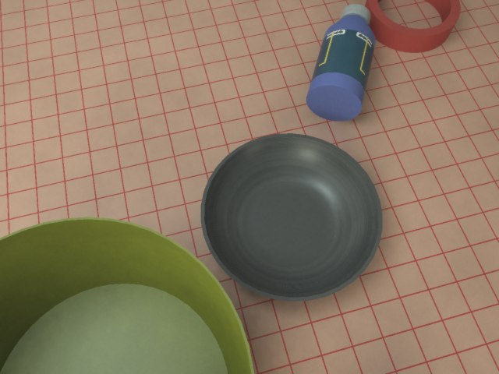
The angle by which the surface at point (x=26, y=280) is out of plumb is 10°.
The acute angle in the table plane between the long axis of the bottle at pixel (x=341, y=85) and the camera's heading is 16°.
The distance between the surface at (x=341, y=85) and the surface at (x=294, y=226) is 13 cm.
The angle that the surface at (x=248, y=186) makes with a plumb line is 59°.
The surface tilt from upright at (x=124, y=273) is 18°.
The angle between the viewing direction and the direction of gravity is 26°.
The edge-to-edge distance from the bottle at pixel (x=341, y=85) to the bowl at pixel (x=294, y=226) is 4 cm.
